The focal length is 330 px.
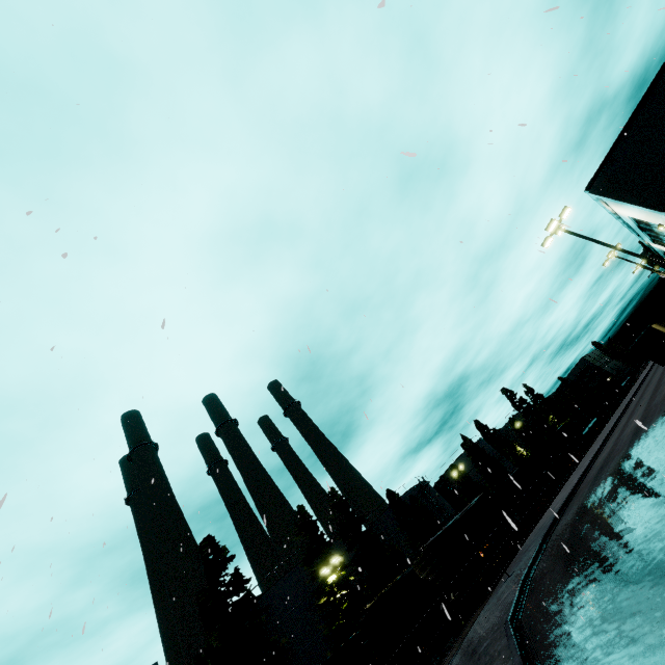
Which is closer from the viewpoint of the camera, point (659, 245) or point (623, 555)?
point (623, 555)

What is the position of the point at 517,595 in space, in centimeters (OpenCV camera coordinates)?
(918, 1303, 1645)

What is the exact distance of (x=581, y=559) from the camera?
13219 millimetres

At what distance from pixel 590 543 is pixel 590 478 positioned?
16.6 meters

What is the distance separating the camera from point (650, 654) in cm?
577

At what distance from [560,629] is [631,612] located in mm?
3698

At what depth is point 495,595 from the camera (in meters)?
21.8

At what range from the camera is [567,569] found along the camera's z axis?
45.0ft

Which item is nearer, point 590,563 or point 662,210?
point 590,563

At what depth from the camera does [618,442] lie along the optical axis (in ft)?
94.1

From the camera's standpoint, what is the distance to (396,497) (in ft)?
153

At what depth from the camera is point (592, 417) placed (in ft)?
186

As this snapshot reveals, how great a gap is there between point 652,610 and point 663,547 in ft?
7.83

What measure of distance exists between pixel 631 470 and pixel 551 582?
7709mm

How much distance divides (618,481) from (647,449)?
7.46 ft

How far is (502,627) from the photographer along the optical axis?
47.0ft

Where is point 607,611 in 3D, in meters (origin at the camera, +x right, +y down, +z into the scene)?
(6.81, 6.91, 8.23)

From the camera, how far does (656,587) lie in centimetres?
718

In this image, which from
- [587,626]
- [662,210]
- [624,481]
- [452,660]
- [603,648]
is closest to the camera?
[603,648]

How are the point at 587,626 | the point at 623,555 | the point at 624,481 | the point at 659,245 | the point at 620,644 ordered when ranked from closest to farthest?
the point at 620,644 < the point at 587,626 < the point at 623,555 < the point at 624,481 < the point at 659,245

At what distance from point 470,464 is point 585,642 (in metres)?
62.6

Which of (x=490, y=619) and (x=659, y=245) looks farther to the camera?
(x=659, y=245)

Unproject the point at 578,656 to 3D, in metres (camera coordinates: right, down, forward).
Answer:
(5.77, 7.60, 7.81)
